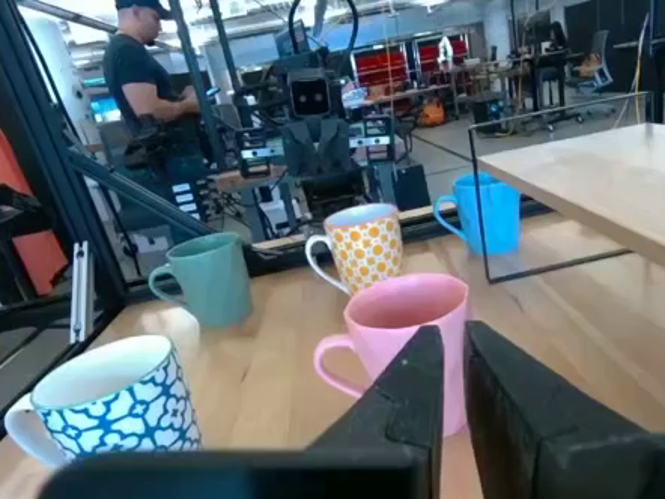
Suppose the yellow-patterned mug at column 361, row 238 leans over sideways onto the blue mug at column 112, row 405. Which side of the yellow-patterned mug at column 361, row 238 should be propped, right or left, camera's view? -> left
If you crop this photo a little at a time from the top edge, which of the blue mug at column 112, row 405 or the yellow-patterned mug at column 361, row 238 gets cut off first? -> the yellow-patterned mug
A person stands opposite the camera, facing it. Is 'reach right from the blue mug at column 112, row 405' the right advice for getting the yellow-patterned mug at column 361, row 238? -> no
